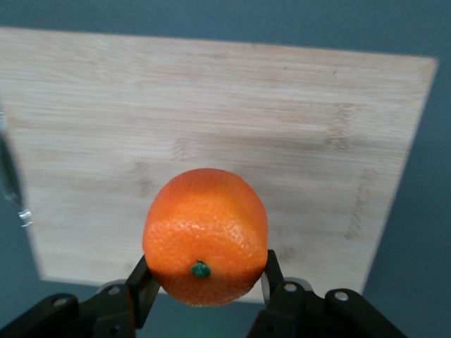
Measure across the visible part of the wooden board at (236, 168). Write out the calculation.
Real span ≈ 32.8 cm
Edges: (13, 153), (399, 179)
Span in the image = √((399 - 13)² + (179 - 153)²) = 387 px
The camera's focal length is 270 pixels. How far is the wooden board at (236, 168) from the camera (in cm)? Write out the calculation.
Depth = focal length · real span / span in the image = 270 · 32.8 / 387 = 22.9 cm
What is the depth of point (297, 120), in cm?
20.8
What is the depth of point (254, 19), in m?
0.20
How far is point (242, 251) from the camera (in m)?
0.12
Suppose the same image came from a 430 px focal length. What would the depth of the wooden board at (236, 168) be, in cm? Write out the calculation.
Depth = focal length · real span / span in the image = 430 · 32.8 / 387 = 36.4 cm
